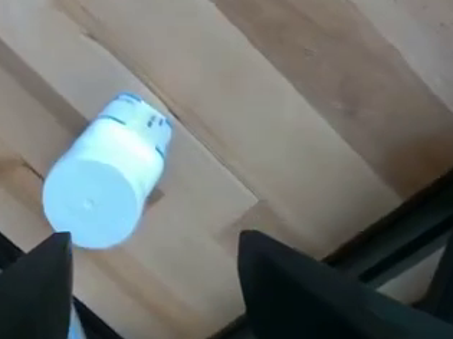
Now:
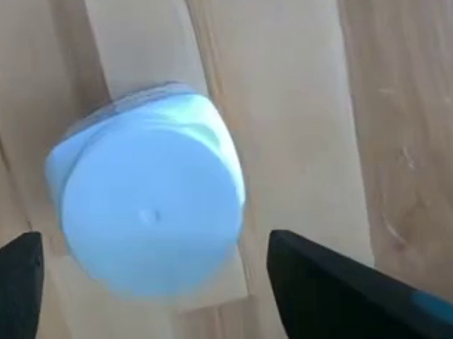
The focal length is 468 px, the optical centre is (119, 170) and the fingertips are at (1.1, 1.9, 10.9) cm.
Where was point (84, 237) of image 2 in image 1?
[67, 228]
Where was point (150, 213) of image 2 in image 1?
[91, 206]
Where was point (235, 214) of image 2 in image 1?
[131, 194]
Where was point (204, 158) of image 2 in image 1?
[104, 170]
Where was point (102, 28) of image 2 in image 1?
[62, 87]
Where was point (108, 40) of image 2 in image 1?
[69, 91]
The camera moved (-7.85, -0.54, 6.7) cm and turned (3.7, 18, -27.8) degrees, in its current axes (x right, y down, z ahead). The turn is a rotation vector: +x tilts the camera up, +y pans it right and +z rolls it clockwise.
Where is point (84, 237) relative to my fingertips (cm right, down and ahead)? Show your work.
Same point in image 1: (67, 228)
Lens distortion: small
Corrected for the turn = (67, 228) rotated by (-3.7, -18, 27.8) degrees = (-120, 193)
Parallax in x = -120 - 84 = -204 px
Pixels from centre = -120 - 119 = -239 px
Depth = (focal length * move right - pixels from centre * move ahead) / parallax = (468 * (-7.85) - (-239) * 6.7) / (-204) = (-3673.8 - (-1601.3)) / (-204) = -2072.5 / (-204) = 10.2 cm
Right of the camera = (x - centre x) * depth / focal length = (84 - 119) * 10.2 / 468 = -0.8 cm
Down from the camera = (y - centre y) * depth / focal length = (237 - 170) * 10.2 / 468 = 1.5 cm
Offset = (right, down, depth) - fingertips = (-0.8, 1.5, 10.2) - (1.1, 1.9, 10.9) = (-1.9, -0.4, -0.7) cm
Between the fingers? yes
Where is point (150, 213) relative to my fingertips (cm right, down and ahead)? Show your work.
Same point in image 1: (91, 206)
Lens distortion: small
Corrected for the turn = (91, 206) rotated by (-3.7, -18, 27.8) degrees = (-82, 184)
Parallax in x = -82 - 150 = -232 px
Pixels from centre = -82 - 119 = -201 px
Depth = (focal length * move right - pixels from centre * move ahead) / parallax = (468 * (-7.85) - (-201) * 6.7) / (-232) = (-3673.8 - (-1346.7)) / (-232) = -2327.1 / (-232) = 10.0 cm
Right of the camera = (x - centre x) * depth / focal length = (150 - 119) * 10.0 / 468 = 0.7 cm
Down from the camera = (y - centre y) * depth / focal length = (213 - 170) * 10.0 / 468 = 0.9 cm
Offset = (right, down, depth) - fingertips = (0.7, 0.9, 10.0) - (1.1, 1.9, 10.9) = (-0.4, -1.0, -0.9) cm
Between the fingers? maybe
